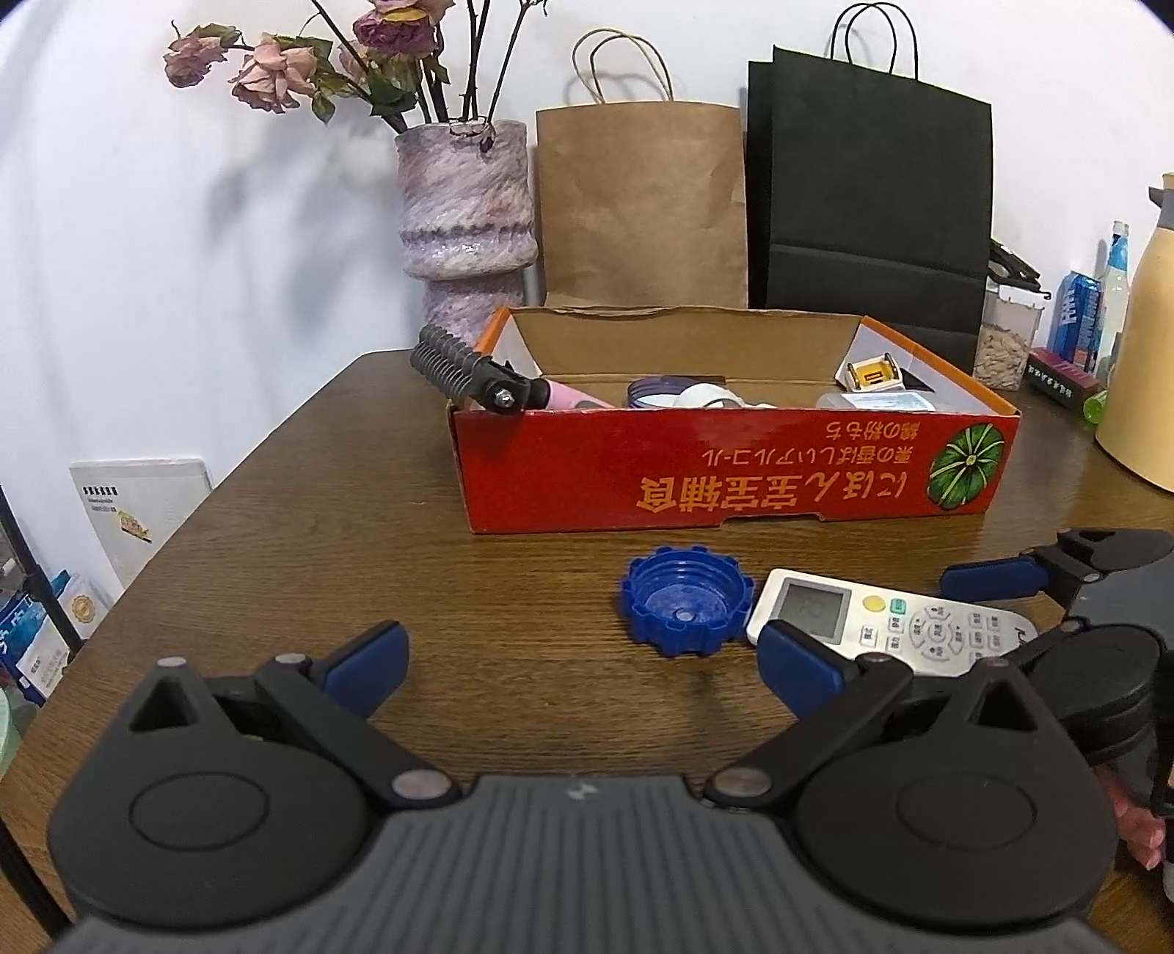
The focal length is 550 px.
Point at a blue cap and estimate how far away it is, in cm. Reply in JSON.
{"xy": [682, 601], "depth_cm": 21.8}
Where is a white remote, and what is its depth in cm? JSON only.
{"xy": [939, 637], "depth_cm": 17.6}
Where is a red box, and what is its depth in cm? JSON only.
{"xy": [536, 472], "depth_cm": 25.6}
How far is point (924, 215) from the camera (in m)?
0.403
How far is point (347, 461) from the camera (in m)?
0.355
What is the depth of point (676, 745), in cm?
17.1
